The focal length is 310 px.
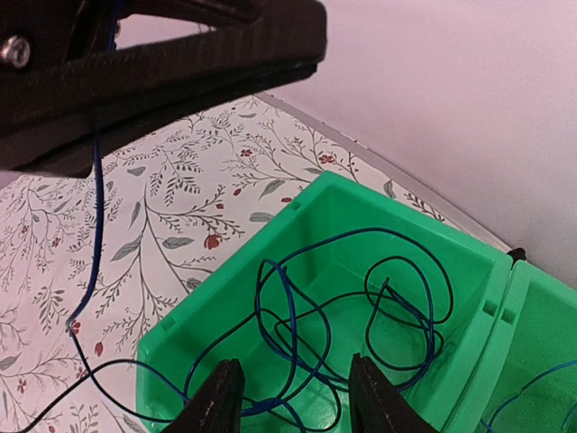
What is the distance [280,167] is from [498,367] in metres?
0.270

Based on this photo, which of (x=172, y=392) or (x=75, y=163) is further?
(x=172, y=392)

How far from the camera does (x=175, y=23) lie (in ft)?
1.627

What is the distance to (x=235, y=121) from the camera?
1.324ft

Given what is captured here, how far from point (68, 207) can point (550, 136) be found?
498 millimetres

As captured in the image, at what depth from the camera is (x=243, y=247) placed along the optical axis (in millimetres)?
151

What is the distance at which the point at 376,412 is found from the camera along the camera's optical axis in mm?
66

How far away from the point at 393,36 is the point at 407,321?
241mm

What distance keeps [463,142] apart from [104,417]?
1.184 feet

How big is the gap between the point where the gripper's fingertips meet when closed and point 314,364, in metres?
0.095

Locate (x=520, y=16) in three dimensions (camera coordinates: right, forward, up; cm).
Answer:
(15.5, 13.5, 13.3)

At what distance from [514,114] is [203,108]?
0.746ft

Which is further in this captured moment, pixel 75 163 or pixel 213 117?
pixel 213 117

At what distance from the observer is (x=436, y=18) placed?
0.631 feet

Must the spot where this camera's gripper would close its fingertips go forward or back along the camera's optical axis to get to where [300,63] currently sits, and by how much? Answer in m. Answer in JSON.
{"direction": "back", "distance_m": 0.035}

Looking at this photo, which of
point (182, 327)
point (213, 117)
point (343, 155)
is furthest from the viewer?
point (213, 117)

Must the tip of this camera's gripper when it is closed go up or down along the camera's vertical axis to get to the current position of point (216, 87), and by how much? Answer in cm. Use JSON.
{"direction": "up", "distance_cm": 7.8}

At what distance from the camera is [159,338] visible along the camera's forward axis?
0.120 meters

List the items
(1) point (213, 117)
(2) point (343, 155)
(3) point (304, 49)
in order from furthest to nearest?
(1) point (213, 117), (2) point (343, 155), (3) point (304, 49)

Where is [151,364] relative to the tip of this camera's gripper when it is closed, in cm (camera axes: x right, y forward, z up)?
(-6.4, 2.5, -1.6)

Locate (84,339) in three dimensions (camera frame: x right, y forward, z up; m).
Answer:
(-0.170, 0.200, -0.103)

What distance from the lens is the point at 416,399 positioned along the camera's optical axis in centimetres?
11.5

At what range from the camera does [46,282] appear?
9.57 inches

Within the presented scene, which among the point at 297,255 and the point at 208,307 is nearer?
the point at 208,307

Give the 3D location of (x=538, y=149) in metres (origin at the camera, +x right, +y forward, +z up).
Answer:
(0.187, 0.175, 0.049)

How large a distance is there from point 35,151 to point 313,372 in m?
0.161

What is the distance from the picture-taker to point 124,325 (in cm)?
20.9
